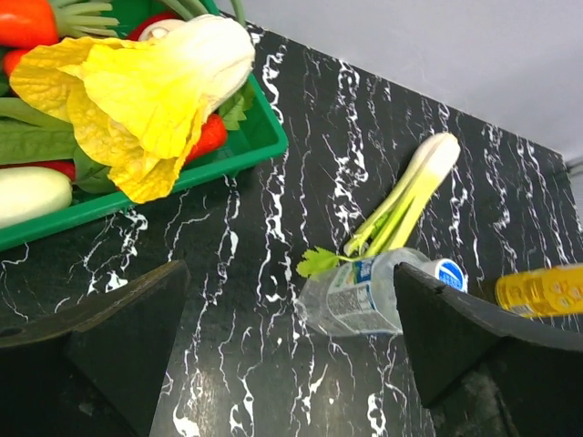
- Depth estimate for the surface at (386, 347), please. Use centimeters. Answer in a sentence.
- The z-distance from the camera to the surface at (386, 347) is 45.1 centimeters.
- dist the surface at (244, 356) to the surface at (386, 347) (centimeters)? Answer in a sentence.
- The Euclidean distance from the surface at (244, 356) to the surface at (386, 347) measures 18.9 centimeters.
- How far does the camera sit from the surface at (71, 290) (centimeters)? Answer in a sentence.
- Seen from the camera, the surface at (71, 290) lies at a depth of 32.4 centimeters.
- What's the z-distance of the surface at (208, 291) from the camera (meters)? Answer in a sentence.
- Looking through the camera, the surface at (208, 291) is about 0.377 meters away.
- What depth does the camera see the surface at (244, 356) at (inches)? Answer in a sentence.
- The camera is separated from the surface at (244, 356) by 14.7 inches.
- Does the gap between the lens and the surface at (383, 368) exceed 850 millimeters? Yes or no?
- no
